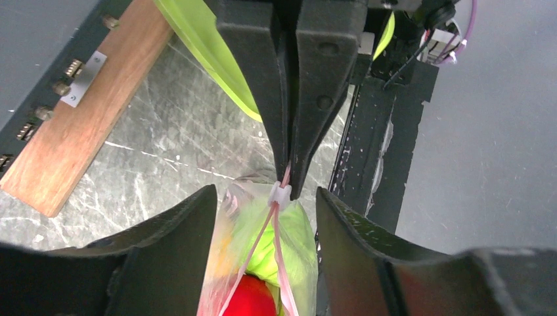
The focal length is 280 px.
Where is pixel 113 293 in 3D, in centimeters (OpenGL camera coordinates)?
(-3.4, -2.8, -5.8)

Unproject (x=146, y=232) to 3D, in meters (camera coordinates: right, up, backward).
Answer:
(-0.040, -0.022, -0.086)

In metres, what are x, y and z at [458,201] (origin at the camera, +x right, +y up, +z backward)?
(0.303, -0.070, -0.472)

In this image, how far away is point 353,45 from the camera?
0.095 meters

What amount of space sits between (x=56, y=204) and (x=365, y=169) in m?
0.505

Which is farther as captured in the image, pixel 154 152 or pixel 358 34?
pixel 154 152

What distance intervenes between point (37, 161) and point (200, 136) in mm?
264

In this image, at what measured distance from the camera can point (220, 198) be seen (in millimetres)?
468

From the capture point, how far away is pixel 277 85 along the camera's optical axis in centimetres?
12.6

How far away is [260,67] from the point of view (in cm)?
11.7

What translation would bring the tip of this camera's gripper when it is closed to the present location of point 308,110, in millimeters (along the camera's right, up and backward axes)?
(21, 41, 15)

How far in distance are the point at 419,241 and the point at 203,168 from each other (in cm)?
37.8

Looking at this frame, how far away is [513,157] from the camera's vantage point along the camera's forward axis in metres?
0.480

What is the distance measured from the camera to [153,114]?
479mm

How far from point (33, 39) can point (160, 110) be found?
0.279 metres

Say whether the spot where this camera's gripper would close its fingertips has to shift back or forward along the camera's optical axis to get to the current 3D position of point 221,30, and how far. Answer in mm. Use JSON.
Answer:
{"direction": "back", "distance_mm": 47}

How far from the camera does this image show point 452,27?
49.2 cm

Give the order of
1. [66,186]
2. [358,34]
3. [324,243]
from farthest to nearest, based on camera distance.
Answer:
[66,186], [324,243], [358,34]

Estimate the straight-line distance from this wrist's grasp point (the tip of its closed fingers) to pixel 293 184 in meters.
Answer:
0.029

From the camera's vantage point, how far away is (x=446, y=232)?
18.39 inches

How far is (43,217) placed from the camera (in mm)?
461

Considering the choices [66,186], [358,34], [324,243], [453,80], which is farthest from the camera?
[453,80]

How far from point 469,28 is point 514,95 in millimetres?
140

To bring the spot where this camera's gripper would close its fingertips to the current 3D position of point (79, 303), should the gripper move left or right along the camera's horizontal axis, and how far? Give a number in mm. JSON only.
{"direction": "left", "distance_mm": 30}

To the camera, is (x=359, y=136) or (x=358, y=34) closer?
(x=358, y=34)

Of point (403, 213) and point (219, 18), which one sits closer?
point (219, 18)

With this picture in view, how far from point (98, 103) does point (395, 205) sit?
1.703ft
